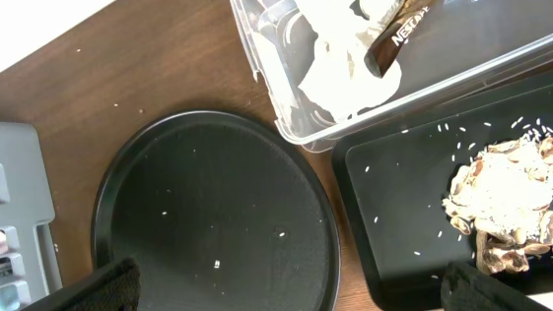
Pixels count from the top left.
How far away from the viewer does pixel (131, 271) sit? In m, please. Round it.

0.09m from the camera.

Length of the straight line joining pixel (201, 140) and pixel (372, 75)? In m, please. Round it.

Somewhere around 0.23m.

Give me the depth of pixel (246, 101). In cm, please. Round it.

It's about 42cm away.

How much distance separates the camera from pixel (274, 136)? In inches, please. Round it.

Estimated at 15in.

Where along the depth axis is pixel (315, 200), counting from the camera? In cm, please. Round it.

37cm from the camera.

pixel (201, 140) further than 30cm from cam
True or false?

True.

